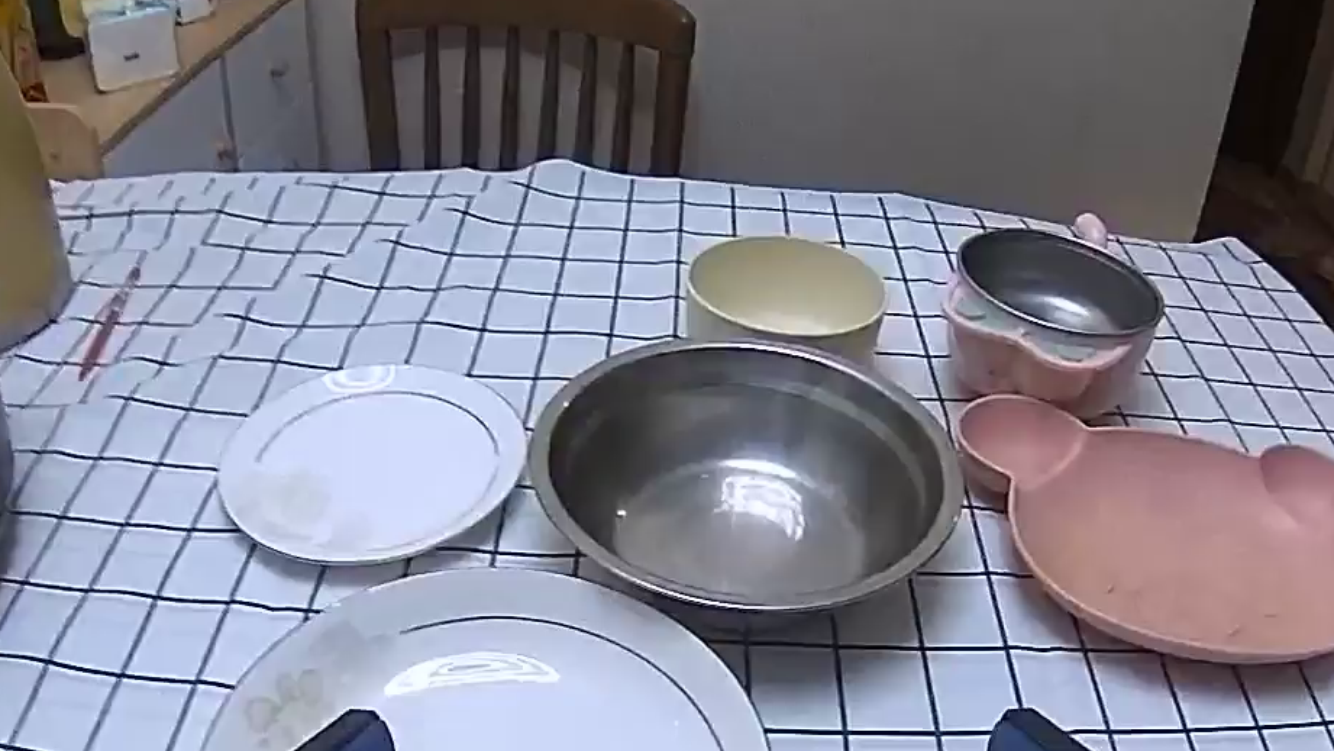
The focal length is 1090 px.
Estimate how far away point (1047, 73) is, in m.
1.347
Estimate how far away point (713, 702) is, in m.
0.399
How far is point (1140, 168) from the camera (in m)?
1.429
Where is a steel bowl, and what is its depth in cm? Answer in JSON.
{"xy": [739, 477], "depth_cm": 54.1}
